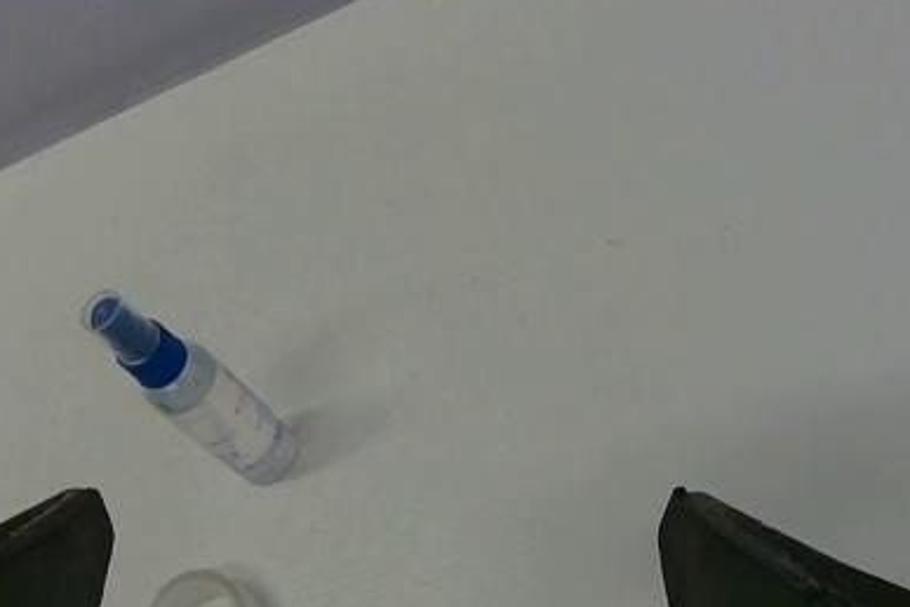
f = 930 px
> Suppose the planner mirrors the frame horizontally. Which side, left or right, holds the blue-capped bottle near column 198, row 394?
Right
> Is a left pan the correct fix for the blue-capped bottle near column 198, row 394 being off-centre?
Yes
